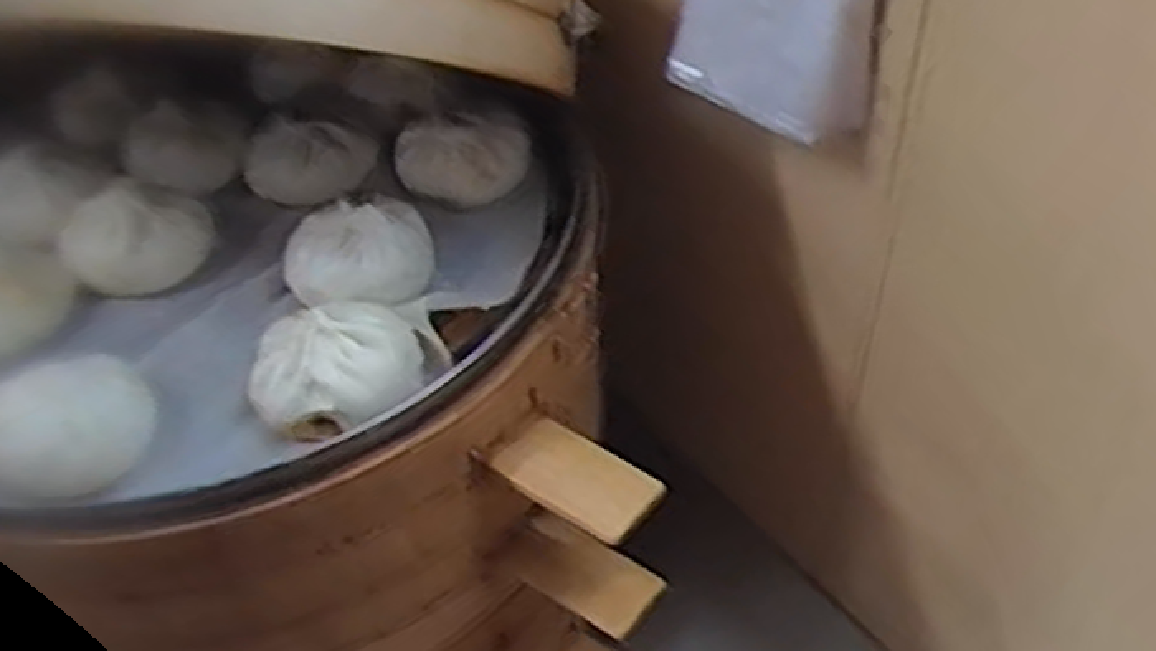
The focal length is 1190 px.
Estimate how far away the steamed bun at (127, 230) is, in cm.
71.3
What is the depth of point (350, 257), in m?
0.673
